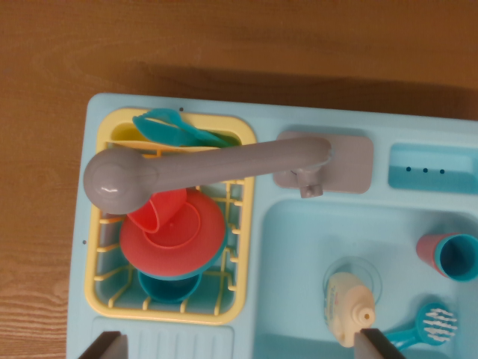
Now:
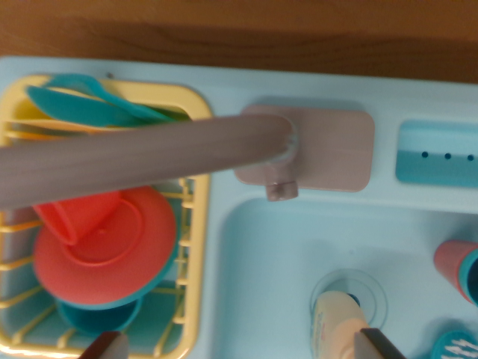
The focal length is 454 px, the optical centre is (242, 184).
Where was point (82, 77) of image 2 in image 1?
[168, 111]
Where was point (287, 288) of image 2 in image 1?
[305, 271]
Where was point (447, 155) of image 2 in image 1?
[425, 170]
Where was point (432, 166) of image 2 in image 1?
[414, 177]
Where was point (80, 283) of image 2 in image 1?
[158, 261]
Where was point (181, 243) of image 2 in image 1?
[231, 233]
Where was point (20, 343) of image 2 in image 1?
[113, 307]
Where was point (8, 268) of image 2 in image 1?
[105, 250]
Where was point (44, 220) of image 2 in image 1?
[129, 215]
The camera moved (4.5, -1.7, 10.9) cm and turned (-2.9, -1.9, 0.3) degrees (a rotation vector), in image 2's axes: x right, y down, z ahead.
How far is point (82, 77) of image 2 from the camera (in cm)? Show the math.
Match in image 1: (168, 111)
Lens distortion: small
Without the rotation = (168, 111) rotated by (2.9, 1.9, -0.3) degrees = (182, 88)
Parallax in x = 182 - 82 = 100 px
Pixels from centre = 182 - 242 = -60 px
Depth = (focal length * move right - pixels from centre * move ahead) / parallax = (454 * 4.5 - (-60) * 10.9) / 100 = (2043 - (-654)) / 100 = 2697 / 100 = 27.0 cm
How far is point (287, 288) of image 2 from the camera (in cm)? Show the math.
Match in image 1: (305, 271)
Lens distortion: small
Without the rotation = (305, 271) rotated by (2.9, 1.9, -0.3) degrees = (320, 247)
Parallax in y = 247 - 288 = -41 px
Pixels from centre = 247 - 184 = 63 px
Depth = (focal length * move down - pixels from centre * move ahead) / parallax = (454 * (-1.7) - 63 * 10.9) / (-41) = (-771.8 - 686.7) / (-41) = -1458.5 / (-41) = 35.6 cm
